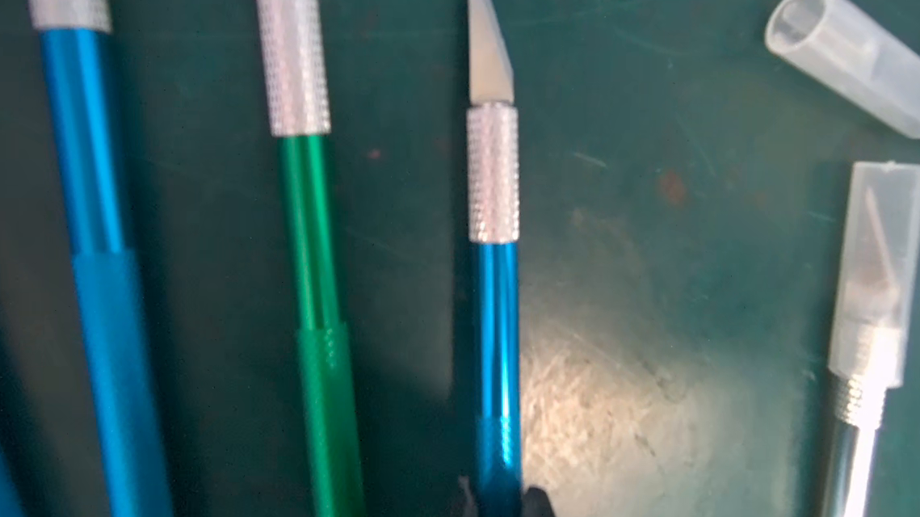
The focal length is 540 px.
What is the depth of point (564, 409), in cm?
9.8
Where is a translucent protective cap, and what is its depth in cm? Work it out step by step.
Pixel: (884, 221)
Edges: (863, 383), (891, 163)
Span in pixels = sqrt((891 - 863)^2 + (383 - 163)^2) = 222 px
Actual span: about 4.1 cm
Depth = focal length * actual span / span in pixels = 540 * 4.1 / 222 = 10.0 cm
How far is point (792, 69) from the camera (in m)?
0.102
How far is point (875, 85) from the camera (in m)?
0.099
